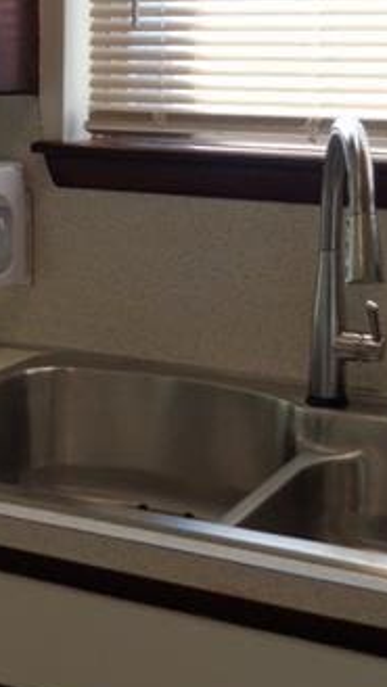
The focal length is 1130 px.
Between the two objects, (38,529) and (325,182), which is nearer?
(38,529)

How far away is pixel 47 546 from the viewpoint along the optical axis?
1152 mm

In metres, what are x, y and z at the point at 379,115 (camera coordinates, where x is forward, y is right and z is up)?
(1.55, 0.26, 0.32)

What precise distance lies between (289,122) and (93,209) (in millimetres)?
336

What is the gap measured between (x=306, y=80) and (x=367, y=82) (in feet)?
0.29

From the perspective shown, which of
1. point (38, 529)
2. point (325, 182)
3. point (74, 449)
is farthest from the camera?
point (74, 449)

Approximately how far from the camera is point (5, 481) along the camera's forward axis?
5.37ft

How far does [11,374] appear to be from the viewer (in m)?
1.66

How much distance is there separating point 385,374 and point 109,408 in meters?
0.41

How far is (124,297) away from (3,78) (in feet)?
1.23

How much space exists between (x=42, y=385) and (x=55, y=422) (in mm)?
60

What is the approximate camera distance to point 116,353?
1.74 m

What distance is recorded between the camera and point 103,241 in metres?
1.72

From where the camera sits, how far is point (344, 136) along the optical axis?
1.34 meters

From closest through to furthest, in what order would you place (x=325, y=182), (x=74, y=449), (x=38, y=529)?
(x=38, y=529)
(x=325, y=182)
(x=74, y=449)

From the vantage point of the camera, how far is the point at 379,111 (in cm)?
155

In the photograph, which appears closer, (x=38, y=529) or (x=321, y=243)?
(x=38, y=529)

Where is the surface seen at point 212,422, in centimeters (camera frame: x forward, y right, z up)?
(163, 3, -11)

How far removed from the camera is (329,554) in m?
1.06

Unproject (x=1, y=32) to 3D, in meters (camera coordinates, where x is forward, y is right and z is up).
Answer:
(1.64, -0.29, 0.46)

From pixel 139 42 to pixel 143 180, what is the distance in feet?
0.71

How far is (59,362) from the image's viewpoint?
1.72m
